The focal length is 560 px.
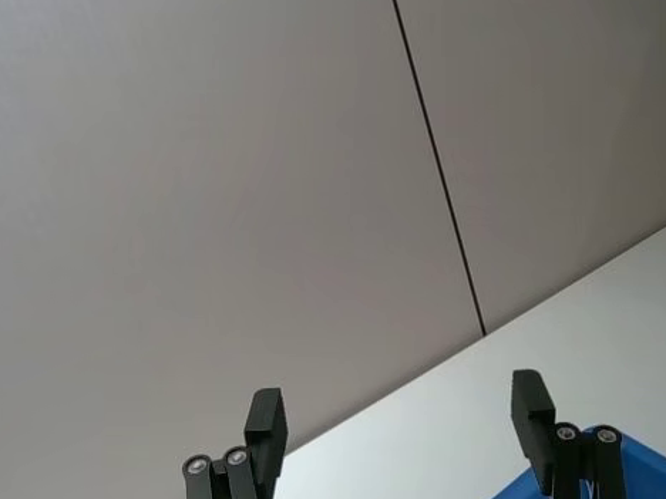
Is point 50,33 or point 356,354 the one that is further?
point 356,354

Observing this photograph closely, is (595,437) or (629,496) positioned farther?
(629,496)

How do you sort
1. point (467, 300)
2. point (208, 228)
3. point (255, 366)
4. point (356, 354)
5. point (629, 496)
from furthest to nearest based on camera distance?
point (467, 300) → point (356, 354) → point (255, 366) → point (208, 228) → point (629, 496)

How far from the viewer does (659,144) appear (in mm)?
653

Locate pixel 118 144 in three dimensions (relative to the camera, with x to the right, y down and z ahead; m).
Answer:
(-0.162, -0.080, 0.433)

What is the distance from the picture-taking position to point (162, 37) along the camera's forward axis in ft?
1.405

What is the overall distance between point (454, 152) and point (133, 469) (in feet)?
1.323

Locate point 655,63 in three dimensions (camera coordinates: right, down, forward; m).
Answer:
(0.384, -0.222, 0.622)

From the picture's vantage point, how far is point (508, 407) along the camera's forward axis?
0.491 meters

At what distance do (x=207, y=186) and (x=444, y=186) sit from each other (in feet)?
0.762

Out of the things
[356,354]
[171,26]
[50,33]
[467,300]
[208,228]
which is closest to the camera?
[50,33]

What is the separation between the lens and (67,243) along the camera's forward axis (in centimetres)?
43.5

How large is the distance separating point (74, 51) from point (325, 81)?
0.194m

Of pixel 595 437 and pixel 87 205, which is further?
pixel 87 205

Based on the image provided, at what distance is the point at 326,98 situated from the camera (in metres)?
0.487

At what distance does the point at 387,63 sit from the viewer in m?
0.501

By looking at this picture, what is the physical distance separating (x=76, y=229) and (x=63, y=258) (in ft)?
0.076

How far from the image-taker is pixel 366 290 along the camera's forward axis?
0.543m

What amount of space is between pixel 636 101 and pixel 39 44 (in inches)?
23.98

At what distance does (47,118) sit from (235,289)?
19.4 centimetres

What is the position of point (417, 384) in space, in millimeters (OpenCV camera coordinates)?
(84, 133, 560)

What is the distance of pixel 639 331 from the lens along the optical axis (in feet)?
1.706

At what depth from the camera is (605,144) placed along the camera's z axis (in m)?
0.620
